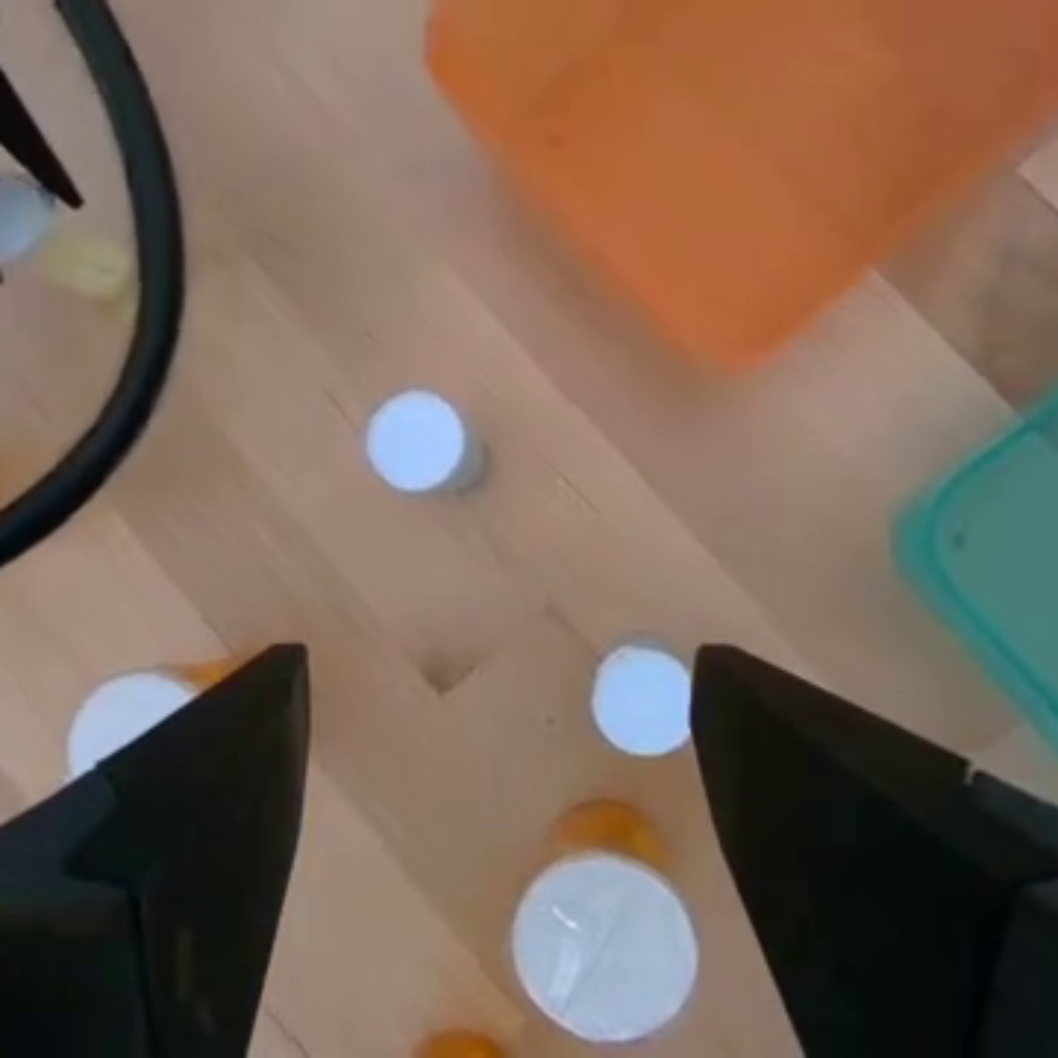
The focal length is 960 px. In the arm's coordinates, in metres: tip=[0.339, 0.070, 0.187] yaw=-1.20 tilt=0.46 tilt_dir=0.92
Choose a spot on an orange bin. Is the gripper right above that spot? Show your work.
Orange bin: pixel (736, 136)
Where the gripper would land: (625, 607)
Gap right in the picture ≈ 0.035 m
Gap up in the picture ≈ 0.147 m
Picture right, in the arm's axes = (cos(yaw), sin(yaw)) = (cos(-1.20), sin(-1.20)) = (0.362, -0.932)
Picture up, in the arm's axes = (-sin(yaw), cos(yaw)) = (0.932, 0.362)
Move = gap right × picture right + gap up × picture up = 0.035 × (0.362, -0.932) + 0.147 × (0.932, 0.362) = (0.150, 0.021) m
New position = tip + move = (0.339, 0.070) + (0.150, 0.021) = (0.489, 0.091) m
Distance to move = √(0.150² + 0.021²) = 0.151 m
Lined up (within 0.02 m)? 0.151 ≥ 0.02, so no
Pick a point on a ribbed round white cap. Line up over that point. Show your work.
Ribbed round white cap: pixel (603, 944)
Where the gripper would land: (625, 607)
Gap right in the picture ≈ -0.001 m
Gap up in the picture ≈ -0.081 m
Picture right, in the arm's axes = (cos(yaw), sin(yaw)) = (cos(-1.20), sin(-1.20)) = (0.362, -0.932)
Picture up, in the arm's axes = (-sin(yaw), cos(yaw)) = (0.932, 0.362)
Move = gap right × picture right + gap up × picture up = -0.001 × (0.362, -0.932) + (-0.081) × (0.932, 0.362) = (-0.076, -0.028) m
New position = tip + move = (0.339, 0.070) + (-0.076, -0.028) = (0.263, 0.042) m
Distance to move = √((-0.076)² + (-0.028)²) = 0.081 m
Already lined up (within 0.02 m)? 0.081 ≥ 0.02, so no
